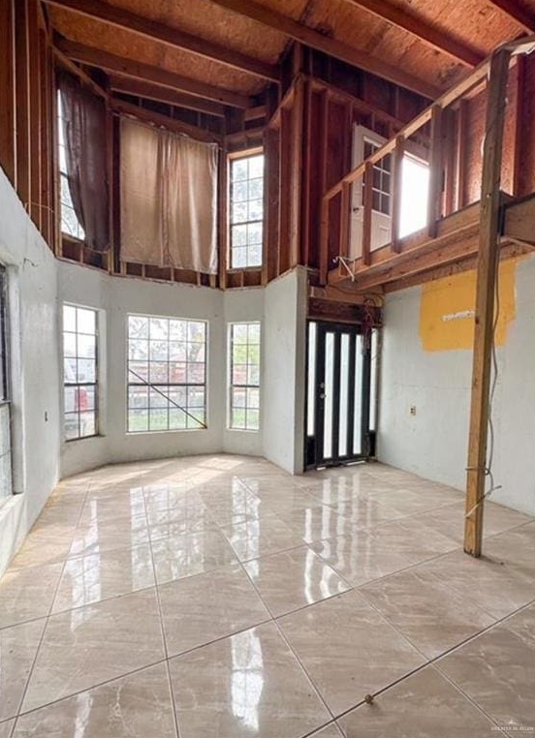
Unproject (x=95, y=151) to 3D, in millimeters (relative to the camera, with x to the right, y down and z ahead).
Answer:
(-2308, -2921, 4696)

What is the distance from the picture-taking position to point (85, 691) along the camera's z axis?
1516 millimetres

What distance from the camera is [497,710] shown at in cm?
144

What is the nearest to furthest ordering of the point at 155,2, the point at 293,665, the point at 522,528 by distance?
the point at 293,665 < the point at 522,528 < the point at 155,2

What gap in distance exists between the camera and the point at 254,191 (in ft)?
18.3

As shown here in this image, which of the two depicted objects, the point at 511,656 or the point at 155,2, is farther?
the point at 155,2

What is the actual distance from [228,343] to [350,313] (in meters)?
2.00

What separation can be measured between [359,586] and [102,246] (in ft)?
16.2

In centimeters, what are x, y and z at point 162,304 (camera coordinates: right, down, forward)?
(-160, -98, 533)

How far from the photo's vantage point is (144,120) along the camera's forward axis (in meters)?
5.10

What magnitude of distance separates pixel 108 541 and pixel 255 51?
6.09 m

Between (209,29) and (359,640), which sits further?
(209,29)

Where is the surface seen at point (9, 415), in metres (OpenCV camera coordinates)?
(-1.98, 0.35, 2.69)

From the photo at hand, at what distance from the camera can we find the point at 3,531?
7.74 ft

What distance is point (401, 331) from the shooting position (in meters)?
5.04

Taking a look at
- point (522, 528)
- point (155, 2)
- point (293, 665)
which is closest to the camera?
point (293, 665)

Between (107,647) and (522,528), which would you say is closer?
(107,647)

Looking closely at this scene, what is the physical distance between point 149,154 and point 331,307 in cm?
348

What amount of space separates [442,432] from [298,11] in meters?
5.28

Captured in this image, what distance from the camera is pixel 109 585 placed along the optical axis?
226 centimetres

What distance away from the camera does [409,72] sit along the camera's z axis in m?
4.93

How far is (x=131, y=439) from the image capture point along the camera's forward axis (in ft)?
17.0

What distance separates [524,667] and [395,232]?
134 inches
